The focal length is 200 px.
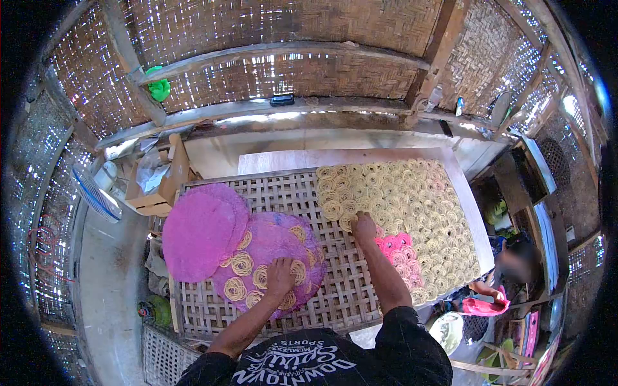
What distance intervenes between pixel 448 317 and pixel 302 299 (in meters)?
1.201

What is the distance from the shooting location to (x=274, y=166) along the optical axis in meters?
0.831

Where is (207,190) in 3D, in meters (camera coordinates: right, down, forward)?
(-0.412, 0.003, 0.720)

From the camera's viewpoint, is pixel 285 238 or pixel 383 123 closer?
pixel 285 238

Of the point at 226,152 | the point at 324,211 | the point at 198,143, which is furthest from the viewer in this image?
the point at 226,152

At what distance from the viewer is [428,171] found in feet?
2.686

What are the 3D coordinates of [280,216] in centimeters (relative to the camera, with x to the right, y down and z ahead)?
(-10.6, 9.5, 69.8)

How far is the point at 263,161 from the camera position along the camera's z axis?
2.757ft

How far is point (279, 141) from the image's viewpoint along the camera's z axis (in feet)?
3.029

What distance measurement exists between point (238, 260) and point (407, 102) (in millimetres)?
1067

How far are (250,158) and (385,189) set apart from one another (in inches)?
23.42

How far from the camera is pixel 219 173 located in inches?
42.59

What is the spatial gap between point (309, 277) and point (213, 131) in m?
0.756

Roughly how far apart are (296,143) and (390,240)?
627 mm

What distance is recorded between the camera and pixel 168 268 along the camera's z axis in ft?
1.823

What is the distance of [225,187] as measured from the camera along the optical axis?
73.7 centimetres

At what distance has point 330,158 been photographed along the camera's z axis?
0.871 metres

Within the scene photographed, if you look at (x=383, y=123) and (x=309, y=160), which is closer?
(x=309, y=160)

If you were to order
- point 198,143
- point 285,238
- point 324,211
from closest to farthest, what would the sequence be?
point 285,238, point 324,211, point 198,143

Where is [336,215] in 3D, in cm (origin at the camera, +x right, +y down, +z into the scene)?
(9.7, 9.3, 71.8)

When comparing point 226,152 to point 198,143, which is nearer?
point 198,143

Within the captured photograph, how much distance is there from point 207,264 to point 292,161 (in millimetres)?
542

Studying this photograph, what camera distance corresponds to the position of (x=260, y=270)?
595 millimetres
